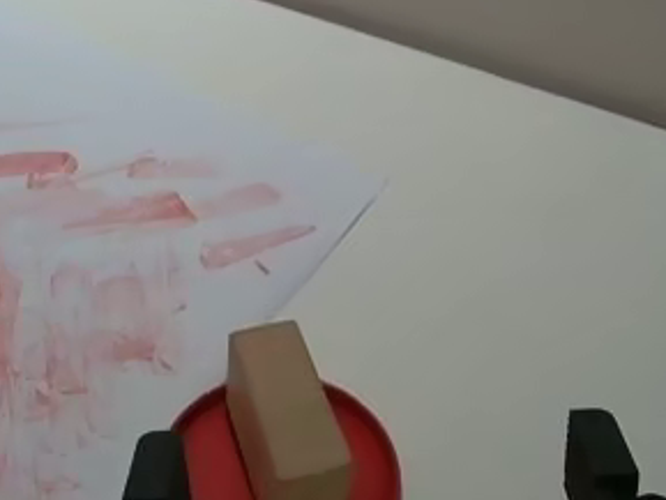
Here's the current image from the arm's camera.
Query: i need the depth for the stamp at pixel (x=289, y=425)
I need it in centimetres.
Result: The stamp at pixel (x=289, y=425) sits about 22.0 cm away.
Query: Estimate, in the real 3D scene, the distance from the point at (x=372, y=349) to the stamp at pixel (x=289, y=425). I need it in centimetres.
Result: Looks like 7.6 cm.
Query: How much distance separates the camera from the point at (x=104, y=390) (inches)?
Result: About 10.5 in from the camera.
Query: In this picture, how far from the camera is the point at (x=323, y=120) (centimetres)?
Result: The point at (x=323, y=120) sits about 36.8 cm away.
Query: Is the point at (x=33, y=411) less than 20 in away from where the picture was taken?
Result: Yes
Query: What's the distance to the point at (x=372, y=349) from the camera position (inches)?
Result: 11.5 in, roughly.
